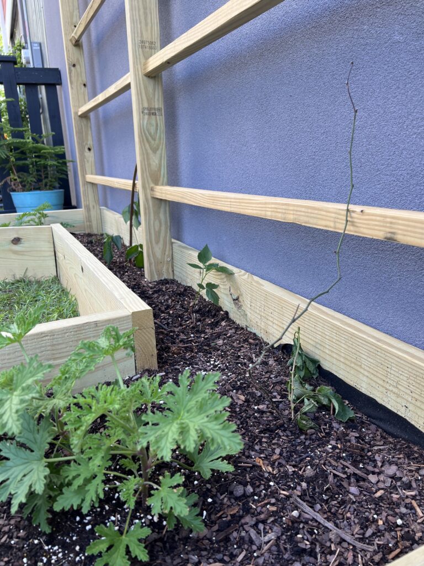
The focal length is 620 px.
depth at the pressure treated lumber at <102, 292> = 1.7 metres.
camera depth of the blue ceramic planter at <38, 199> = 3.6 metres.
the blue ceramic planter at <38, 199> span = 0.3 metres.
d(the blue ceramic planter at <38, 199>, the bare twig at <338, 252>) = 2.6 metres.
